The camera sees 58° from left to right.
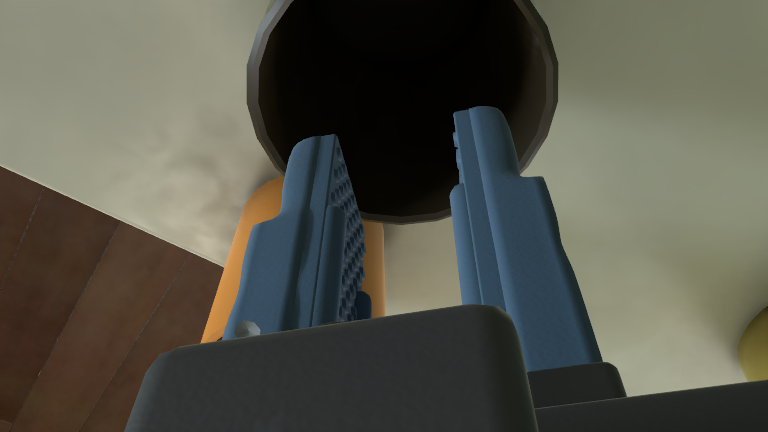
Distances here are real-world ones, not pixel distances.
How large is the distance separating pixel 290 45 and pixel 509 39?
0.07m

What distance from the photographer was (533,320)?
95 mm

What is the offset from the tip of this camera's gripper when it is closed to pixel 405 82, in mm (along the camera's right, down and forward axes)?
(3, -41, 108)

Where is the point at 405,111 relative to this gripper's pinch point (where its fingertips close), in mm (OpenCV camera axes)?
(3, -28, 91)

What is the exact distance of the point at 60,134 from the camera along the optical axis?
302mm

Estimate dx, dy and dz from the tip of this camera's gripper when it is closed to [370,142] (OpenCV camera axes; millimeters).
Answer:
(-10, -15, 73)

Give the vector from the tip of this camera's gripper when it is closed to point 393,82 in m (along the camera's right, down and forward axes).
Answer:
(-0.001, -0.042, 0.108)

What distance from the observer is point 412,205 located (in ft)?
0.67

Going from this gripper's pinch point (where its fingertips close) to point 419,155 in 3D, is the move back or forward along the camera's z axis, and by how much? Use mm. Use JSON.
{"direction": "forward", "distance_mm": 68}

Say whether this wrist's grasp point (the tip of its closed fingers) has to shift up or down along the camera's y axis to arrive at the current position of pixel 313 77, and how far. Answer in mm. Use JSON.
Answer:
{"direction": "up", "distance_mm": 38}

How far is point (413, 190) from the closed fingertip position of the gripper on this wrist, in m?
0.05

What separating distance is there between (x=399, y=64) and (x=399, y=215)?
0.10 m

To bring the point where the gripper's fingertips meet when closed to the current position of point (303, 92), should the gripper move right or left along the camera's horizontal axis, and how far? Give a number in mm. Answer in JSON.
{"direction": "left", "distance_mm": 31}

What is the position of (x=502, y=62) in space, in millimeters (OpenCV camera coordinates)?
(38, -50, 227)

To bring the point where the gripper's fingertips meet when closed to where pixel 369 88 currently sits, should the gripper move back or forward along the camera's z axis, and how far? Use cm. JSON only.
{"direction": "forward", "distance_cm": 10.1}

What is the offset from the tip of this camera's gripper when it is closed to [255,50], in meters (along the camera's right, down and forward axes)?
(-0.036, -0.031, 0.013)

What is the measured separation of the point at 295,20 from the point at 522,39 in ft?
0.26

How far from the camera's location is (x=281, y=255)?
11.9 centimetres

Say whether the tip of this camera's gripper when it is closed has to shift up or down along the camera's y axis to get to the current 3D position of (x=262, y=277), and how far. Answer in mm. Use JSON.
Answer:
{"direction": "down", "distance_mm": 19}

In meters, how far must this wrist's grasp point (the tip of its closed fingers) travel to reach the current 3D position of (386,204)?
0.05
